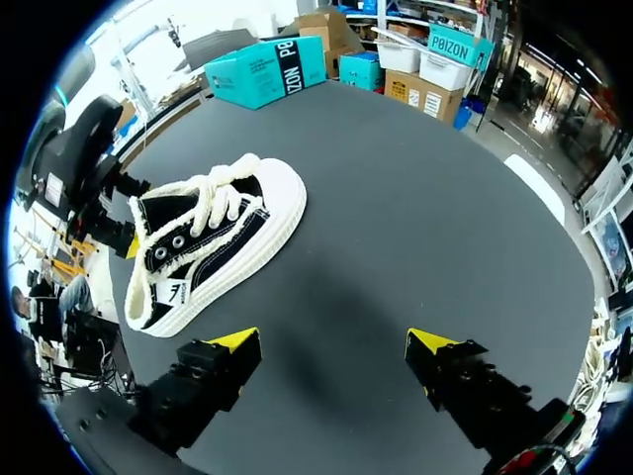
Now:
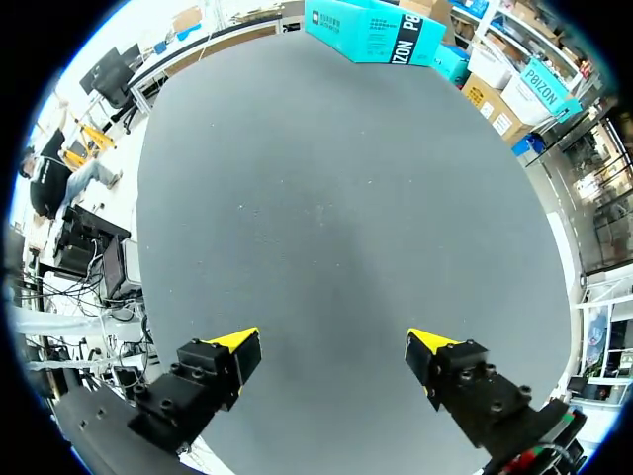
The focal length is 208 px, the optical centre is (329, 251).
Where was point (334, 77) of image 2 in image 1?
[244, 128]
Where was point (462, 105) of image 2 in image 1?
[370, 100]
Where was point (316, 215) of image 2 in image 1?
hidden
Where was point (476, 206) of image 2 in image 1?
[403, 184]
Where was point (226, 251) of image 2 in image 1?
hidden
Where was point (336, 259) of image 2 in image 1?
[259, 290]
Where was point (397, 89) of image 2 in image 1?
[301, 114]
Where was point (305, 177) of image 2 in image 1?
hidden
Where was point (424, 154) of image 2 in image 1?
[332, 161]
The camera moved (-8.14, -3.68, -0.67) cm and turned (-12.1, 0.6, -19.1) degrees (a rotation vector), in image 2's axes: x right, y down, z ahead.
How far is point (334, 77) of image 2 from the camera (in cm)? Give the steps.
Same point in image 1: (244, 128)
Lens distortion: too large to triangulate
Depth by eye ≈ 28.1 cm
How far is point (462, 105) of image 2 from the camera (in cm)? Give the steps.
Same point in image 1: (370, 100)
Lens distortion: too large to triangulate
Depth by eye ≈ 29.6 cm
